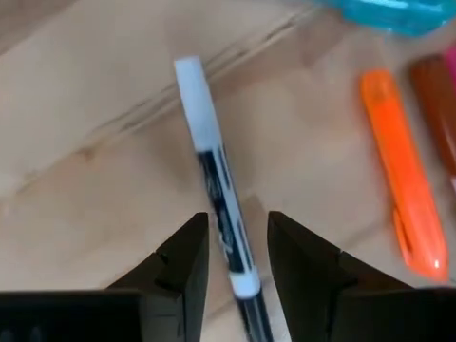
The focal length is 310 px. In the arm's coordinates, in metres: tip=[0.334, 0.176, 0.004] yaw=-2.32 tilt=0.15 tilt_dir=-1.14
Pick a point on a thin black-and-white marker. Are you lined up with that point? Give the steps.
Thin black-and-white marker: at (214, 191)
Where the gripper would land: (236, 221)
Gap right in the picture ≈ -0.008 m
Gap up in the picture ≈ 0.012 m
Picture right, in the arm's axes = (cos(yaw), sin(yaw)) = (cos(-2.32), sin(-2.32)) = (-0.681, -0.732)
Picture up, in the arm's axes = (-sin(yaw), cos(yaw)) = (0.732, -0.681)
Move = gap right * picture right + gap up * picture up = -0.008 * (-0.681, -0.732) + 0.012 * (0.732, -0.681) = (0.014, -0.002) m
New position = tip + move = (0.334, 0.176) + (0.014, -0.002) = (0.348, 0.174) m
Length of the move = sqrt(0.014^2 + (-0.002)^2) = 0.014 m
Lined up (within 0.02 m)? 0.014 < 0.02, so yes
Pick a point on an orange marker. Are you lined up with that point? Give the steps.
Orange marker: at (403, 180)
Where the gripper would land: (236, 221)
Gap right in the picture ≈ 0.060 m
Gap up in the picture ≈ 0.015 m
Picture right, in the arm's axes = (cos(yaw), sin(yaw)) = (cos(-2.32), sin(-2.32)) = (-0.681, -0.732)
Picture up, in the arm's axes = (-sin(yaw), cos(yaw)) = (0.732, -0.681)
Move = gap right * picture right + gap up * picture up = 0.060 * (-0.681, -0.732) + 0.015 * (0.732, -0.681) = (-0.030, -0.054) m
New position = tip + move = (0.334, 0.176) + (-0.030, -0.054) = (0.304, 0.122) m
Length of the move = sqrt((-0.030)^2 + (-0.054)^2) = 0.062 m
Lined up (within 0.02 m)? 0.062 >= 0.02, so no
